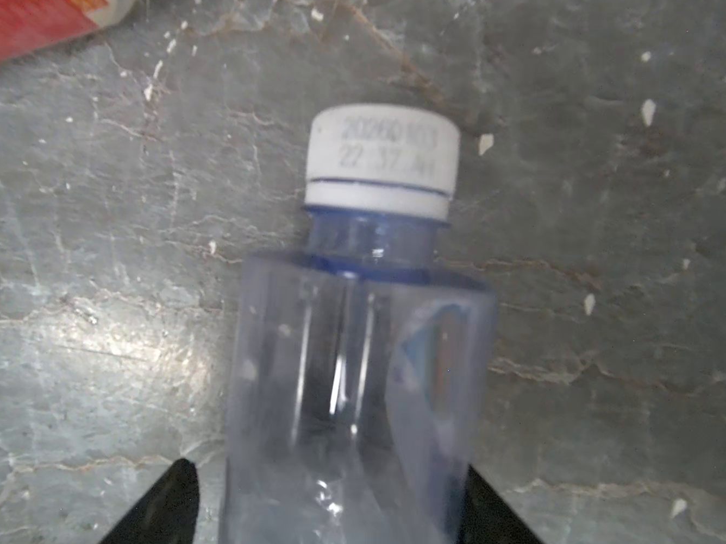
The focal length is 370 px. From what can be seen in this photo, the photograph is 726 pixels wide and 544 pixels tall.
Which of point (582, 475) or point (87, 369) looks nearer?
point (87, 369)

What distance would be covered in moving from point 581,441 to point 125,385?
5.92 inches

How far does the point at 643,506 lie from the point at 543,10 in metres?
0.16

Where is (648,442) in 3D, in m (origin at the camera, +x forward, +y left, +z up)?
(0.137, -0.096, -0.054)

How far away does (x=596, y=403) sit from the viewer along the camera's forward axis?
13.2cm

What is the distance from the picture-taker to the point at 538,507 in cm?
13.4

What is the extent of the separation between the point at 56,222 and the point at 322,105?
0.275 ft

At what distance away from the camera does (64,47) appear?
0.298ft

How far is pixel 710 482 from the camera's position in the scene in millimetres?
143

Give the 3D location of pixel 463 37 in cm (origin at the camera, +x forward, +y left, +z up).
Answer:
(10.8, -2.8, 6.3)

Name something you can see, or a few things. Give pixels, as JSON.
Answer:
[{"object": "white cap", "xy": [382, 159]}]

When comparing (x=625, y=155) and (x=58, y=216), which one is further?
(x=625, y=155)

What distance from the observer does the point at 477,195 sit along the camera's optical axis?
115 millimetres

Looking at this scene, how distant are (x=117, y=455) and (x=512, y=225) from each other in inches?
5.57

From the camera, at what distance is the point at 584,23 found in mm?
113

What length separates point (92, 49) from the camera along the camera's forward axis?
0.09 m

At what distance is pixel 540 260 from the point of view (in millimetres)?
122
